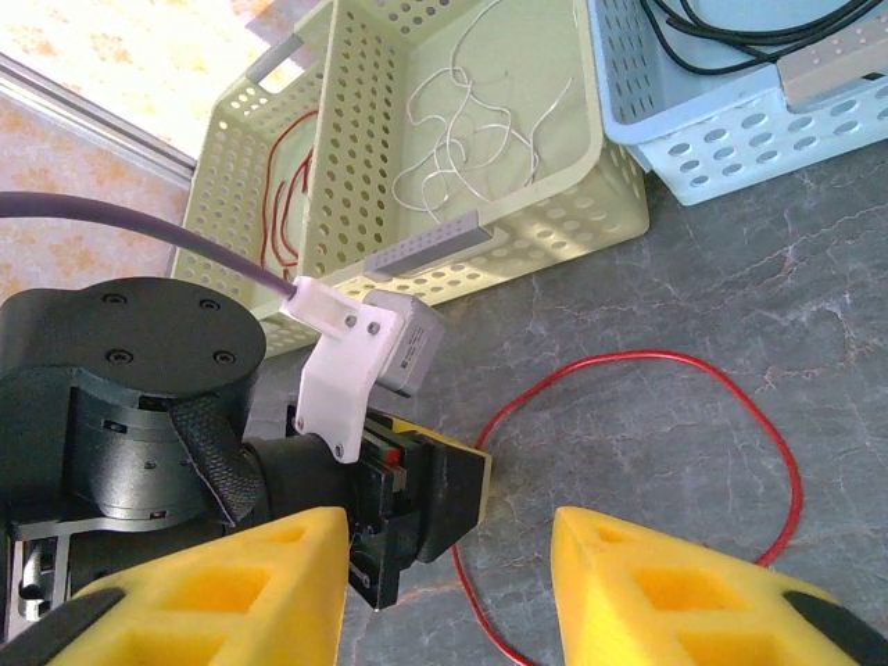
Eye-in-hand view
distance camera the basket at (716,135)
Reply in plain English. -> The distance between the lens and the basket at (716,135) is 0.217 m.
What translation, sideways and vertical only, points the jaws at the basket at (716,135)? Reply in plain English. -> The planar move that aligns the end effector with the basket at (716,135) is 0.107 m to the right and 0.048 m up.
